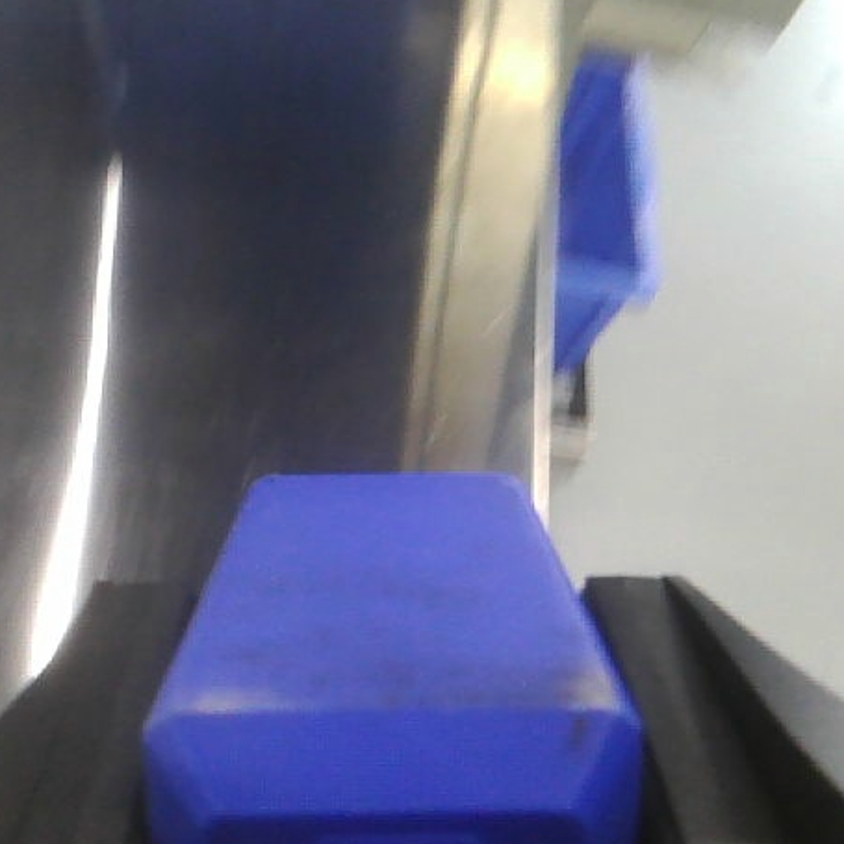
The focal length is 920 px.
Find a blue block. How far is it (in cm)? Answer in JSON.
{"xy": [392, 692], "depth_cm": 7.6}
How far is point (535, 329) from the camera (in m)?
0.356
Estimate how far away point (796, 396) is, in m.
1.403
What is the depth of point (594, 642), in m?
0.084
